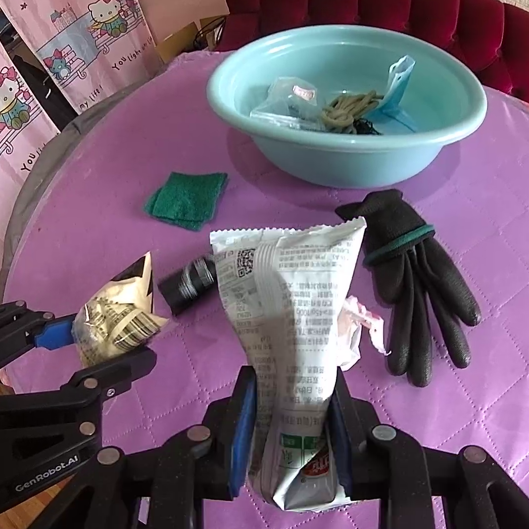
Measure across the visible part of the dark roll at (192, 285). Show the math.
True size ≈ 2.9 cm
Endpoints: (182, 267), (200, 298)
Size in pixels = √((200 - 182)² + (298 - 267)²) = 36 px
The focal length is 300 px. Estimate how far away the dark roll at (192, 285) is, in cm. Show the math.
Distance = focal length × true size / size in pixels = 300 × 2.9 / 36 = 24.2 cm
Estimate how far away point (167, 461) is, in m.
0.066
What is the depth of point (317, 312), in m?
0.107
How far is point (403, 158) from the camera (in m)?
0.216
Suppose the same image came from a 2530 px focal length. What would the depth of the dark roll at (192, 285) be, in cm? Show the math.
Distance = focal length × true size / size in pixels = 2530 × 2.9 / 36 = 203.8 cm
